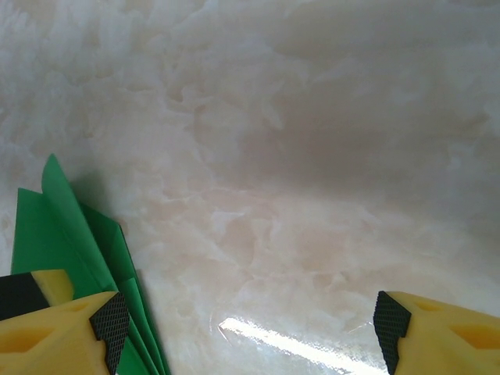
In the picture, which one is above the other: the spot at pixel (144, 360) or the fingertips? the fingertips
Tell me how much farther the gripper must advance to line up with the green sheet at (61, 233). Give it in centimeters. 12.5 cm
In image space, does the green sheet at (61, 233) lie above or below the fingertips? above
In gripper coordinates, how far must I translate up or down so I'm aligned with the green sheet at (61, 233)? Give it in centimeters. 5.7 cm down
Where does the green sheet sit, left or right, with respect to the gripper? left
